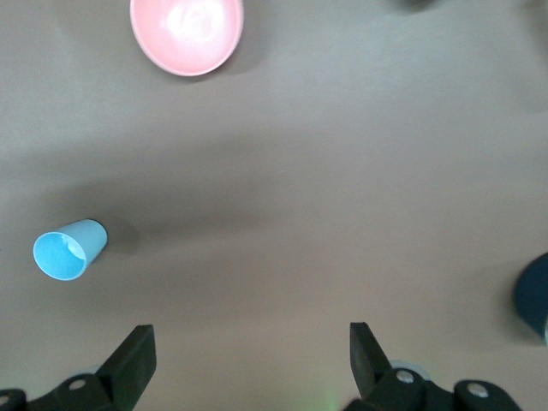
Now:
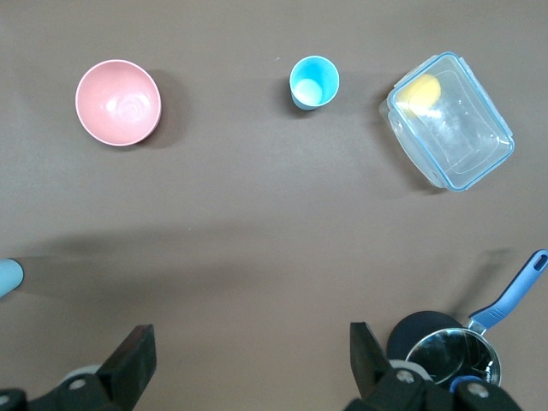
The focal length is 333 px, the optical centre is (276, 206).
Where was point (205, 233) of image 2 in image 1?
[302, 174]
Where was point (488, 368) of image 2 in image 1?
out of view
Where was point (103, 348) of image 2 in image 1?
[199, 303]
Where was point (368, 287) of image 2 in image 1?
[497, 223]
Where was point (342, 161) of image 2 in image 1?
[476, 67]
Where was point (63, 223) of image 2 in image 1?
[138, 175]
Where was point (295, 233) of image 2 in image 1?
[411, 166]
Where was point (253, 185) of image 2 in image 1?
[357, 110]
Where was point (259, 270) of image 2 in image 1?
[365, 212]
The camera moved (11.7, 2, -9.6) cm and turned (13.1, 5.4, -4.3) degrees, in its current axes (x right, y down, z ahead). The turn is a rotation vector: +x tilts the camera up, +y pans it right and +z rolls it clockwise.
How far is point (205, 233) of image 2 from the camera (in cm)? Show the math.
Match in image 1: (302, 174)
Lens distortion: small
Corrected for the turn = (302, 174) rotated by (-13.1, -5.4, 4.3) degrees = (270, 251)
Shift in x = 270 - 205 = 65 px
Pixels from centre = 270 - 276 = -6 px
Depth = (focal length · move right - pixels from centre · move ahead) / shift = (333 · 11.7 - (-6) · (-9.6)) / 65 = (3896.1 - 57.6) / 65 = 3838.5 / 65 = 59.1 cm
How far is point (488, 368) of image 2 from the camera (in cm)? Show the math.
Match in image 1: out of view, so can't triangulate
Depth ≈ 57.7 cm
